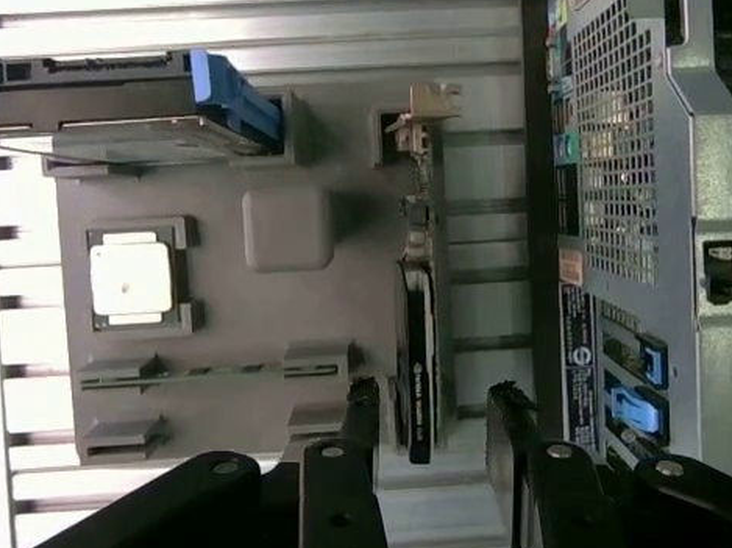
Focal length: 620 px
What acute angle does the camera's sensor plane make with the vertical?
82 degrees.
